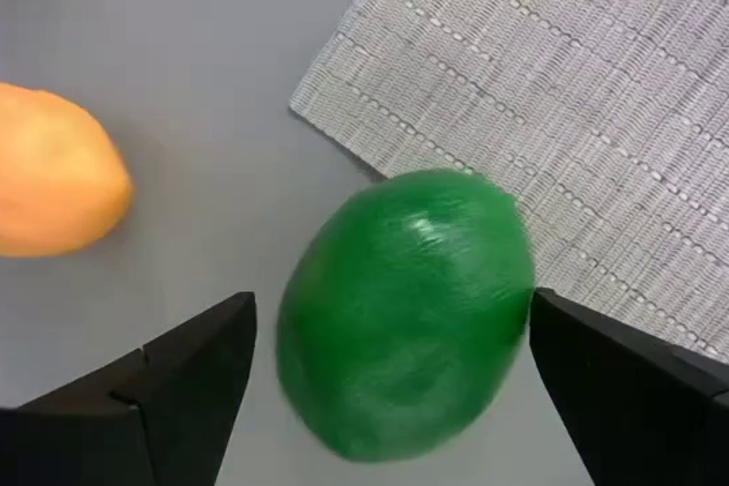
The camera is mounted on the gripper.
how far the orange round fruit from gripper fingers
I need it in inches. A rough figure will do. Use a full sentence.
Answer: From the fingertips, the distance to the orange round fruit comes to 5 inches.
